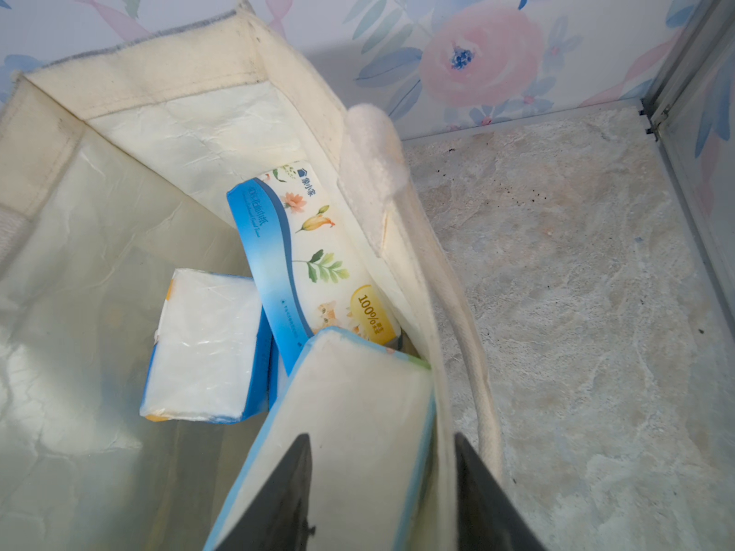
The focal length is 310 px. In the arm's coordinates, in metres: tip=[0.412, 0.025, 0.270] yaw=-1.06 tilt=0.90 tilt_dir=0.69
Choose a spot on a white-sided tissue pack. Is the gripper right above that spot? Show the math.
White-sided tissue pack: pixel (210, 360)
Going straight down, the gripper lands at: (395, 448)
Gap right in the picture ≈ -0.138 m
Gap up in the picture ≈ 0.043 m
Picture right, in the arm's axes = (cos(yaw), sin(yaw)) = (cos(-1.06), sin(-1.06)) = (0.489, -0.872)
Picture up, in the arm's axes = (-sin(yaw), cos(yaw)) = (0.872, 0.489)
Move = gap right * picture right + gap up * picture up = -0.138 * (0.489, -0.872) + 0.043 * (0.872, 0.489) = (-0.030, 0.141) m
Goal = tip + move = (0.412, 0.025) + (-0.030, 0.141) = (0.382, 0.166) m
Distance to move = sqrt((-0.030)^2 + 0.141^2) = 0.144 m
Lined up (within 0.02 m)? 0.144 >= 0.02, so no
